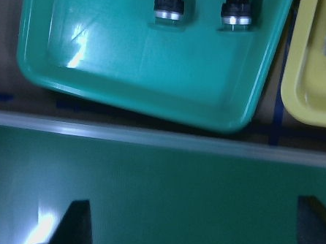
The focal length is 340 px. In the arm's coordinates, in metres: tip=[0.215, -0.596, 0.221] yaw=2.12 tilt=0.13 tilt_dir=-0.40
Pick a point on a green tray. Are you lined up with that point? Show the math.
Green tray: pixel (81, 47)
Spot straight below the gripper: (199, 99)
Gap right in the picture ≈ -0.127 m
Gap up in the picture ≈ 0.058 m
Picture right, in the arm's axes = (cos(yaw), sin(yaw)) = (cos(2.12), sin(2.12)) = (-0.522, 0.853)
Picture up, in the arm's axes = (-sin(yaw), cos(yaw)) = (-0.853, -0.522)
Move = gap right · picture right + gap up · picture up = -0.127 · (-0.522, 0.853) + 0.058 · (-0.853, -0.522) = (0.017, -0.139) m
Goal = tip + move = (0.215, -0.596) + (0.017, -0.139) = (0.232, -0.735) m
Distance to move = √(0.017² + (-0.139)²) = 0.140 m
Lined up (within 0.02 m)? 0.140 ≥ 0.02, so no
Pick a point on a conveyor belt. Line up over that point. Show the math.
Conveyor belt: pixel (42, 226)
Spot straight below the gripper: (199, 99)
Gap right in the picture ≈ -0.161 m
Gap up in the picture ≈ -0.122 m
Picture right, in the arm's axes = (cos(yaw), sin(yaw)) = (cos(2.12), sin(2.12)) = (-0.522, 0.853)
Picture up, in the arm's axes = (-sin(yaw), cos(yaw)) = (-0.853, -0.522)
Move = gap right · picture right + gap up · picture up = -0.161 · (-0.522, 0.853) + (-0.122) · (-0.853, -0.522) = (0.188, -0.074) m
Goal = tip + move = (0.215, -0.596) + (0.188, -0.074) = (0.403, -0.670) m
Distance to move = √(0.188² + (-0.074)²) = 0.202 m
Lined up to begin with (within 0.02 m)? 0.202 ≥ 0.02, so no
